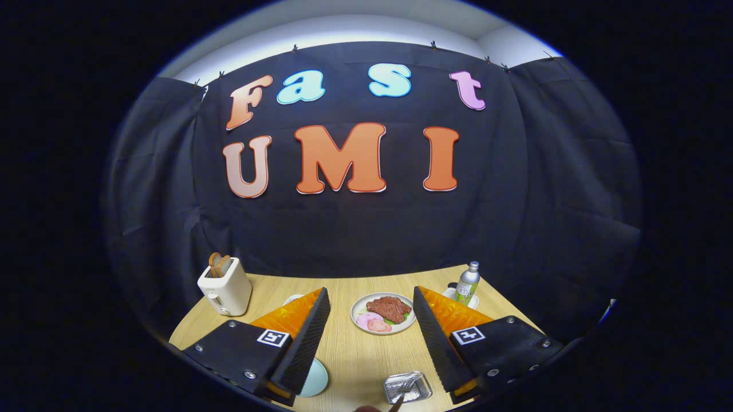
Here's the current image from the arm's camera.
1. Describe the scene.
A wide fisheye view shows a wooden table in front of a black curtain with large colourful letters on it. On the table are a toaster holding bread, a plate of food, a bottle and a small metal tray. Two gripper fingers with black and orange parts reach in from the bottom.
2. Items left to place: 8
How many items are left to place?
8 items
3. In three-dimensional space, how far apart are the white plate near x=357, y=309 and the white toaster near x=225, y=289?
416 millimeters
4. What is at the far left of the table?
It is a toaster with bread sticking out of the top.
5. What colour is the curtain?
Black
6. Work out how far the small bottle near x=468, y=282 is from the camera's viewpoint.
454 millimeters
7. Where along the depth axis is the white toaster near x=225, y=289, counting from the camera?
380 millimeters
